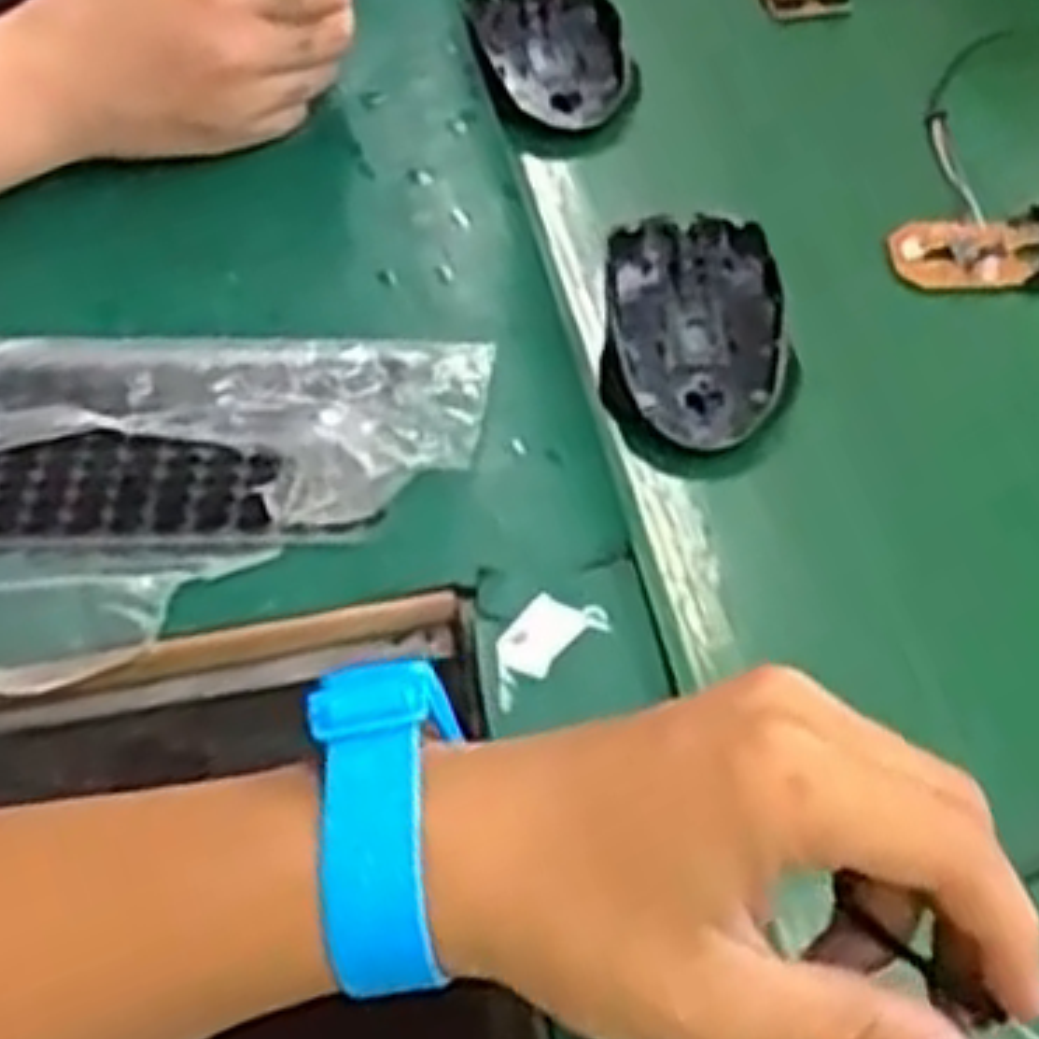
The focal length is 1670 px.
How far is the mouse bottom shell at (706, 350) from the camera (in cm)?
58.3
